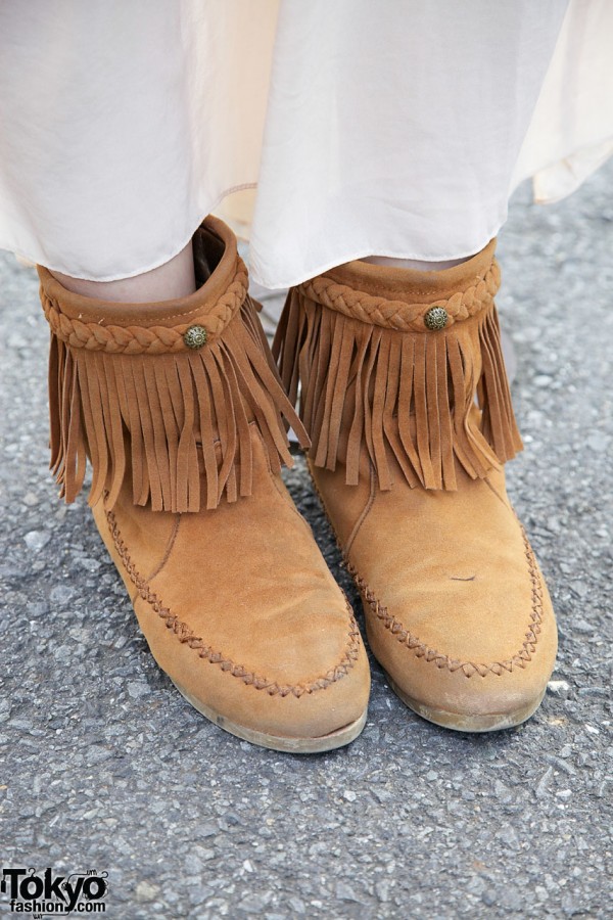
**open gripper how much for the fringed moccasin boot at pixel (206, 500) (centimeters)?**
11.3

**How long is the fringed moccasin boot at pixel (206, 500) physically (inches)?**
9.5

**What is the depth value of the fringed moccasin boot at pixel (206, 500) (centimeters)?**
75.0

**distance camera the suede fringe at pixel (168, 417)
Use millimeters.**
731

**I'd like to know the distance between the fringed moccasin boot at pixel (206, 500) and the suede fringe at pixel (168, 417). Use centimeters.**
5.0

